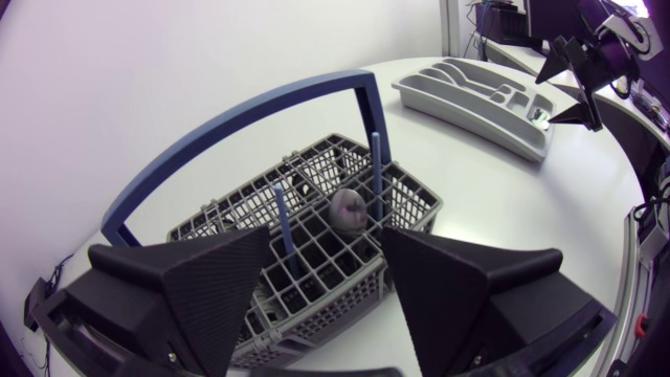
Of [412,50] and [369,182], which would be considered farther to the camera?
[412,50]

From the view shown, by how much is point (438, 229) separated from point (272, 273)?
0.709 ft

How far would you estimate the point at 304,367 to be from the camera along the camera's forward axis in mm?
183

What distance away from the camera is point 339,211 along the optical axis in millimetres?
165

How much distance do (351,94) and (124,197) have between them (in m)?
0.58

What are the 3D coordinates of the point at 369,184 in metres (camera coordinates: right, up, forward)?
(0.037, -0.012, 0.196)

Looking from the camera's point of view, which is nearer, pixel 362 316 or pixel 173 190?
pixel 362 316

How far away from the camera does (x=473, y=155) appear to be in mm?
351

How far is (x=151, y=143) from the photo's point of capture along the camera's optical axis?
18.84 inches

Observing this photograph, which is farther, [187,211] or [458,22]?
[458,22]

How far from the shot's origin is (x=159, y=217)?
40.3cm

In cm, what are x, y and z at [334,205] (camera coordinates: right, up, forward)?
(0.7, -2.5, 16.9)

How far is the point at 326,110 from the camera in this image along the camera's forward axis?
56.7 centimetres

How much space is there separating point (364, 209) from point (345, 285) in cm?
5.5

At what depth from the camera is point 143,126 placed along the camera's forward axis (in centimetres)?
44.8

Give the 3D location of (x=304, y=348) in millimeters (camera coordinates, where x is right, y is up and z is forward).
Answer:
(-20, -167, 178)

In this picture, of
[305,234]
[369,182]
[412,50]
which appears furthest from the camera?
[412,50]

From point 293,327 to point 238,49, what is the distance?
1.997ft

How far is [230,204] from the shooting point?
0.21m

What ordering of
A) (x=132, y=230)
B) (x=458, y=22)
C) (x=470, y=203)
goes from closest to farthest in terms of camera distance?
(x=470, y=203), (x=132, y=230), (x=458, y=22)

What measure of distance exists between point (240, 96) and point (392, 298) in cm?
58.4

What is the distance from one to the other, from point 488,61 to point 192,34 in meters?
1.47

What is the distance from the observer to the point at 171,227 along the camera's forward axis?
37.4 centimetres
